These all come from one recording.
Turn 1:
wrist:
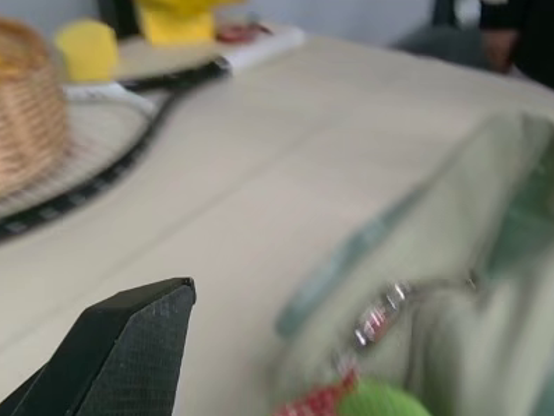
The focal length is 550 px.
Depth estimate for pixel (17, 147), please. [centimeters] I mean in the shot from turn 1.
47.2
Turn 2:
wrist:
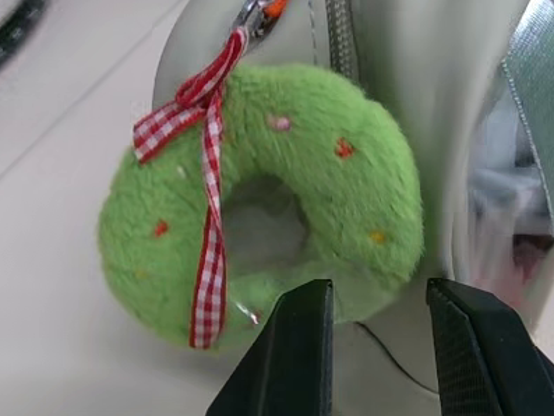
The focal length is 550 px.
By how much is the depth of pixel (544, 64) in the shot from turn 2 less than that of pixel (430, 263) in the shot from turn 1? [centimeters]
8.5
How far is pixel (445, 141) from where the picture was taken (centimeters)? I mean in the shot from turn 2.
9.8
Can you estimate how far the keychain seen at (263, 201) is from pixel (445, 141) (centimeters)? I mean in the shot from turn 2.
3.6
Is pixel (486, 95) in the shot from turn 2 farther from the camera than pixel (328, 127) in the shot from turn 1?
nope
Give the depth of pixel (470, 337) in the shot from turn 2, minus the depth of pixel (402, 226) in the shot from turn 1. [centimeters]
-13.0
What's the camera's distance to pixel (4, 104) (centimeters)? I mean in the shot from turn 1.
45.8
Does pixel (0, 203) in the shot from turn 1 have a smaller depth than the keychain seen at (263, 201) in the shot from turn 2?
nope
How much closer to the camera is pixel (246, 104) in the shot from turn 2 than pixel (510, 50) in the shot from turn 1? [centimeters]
78.9
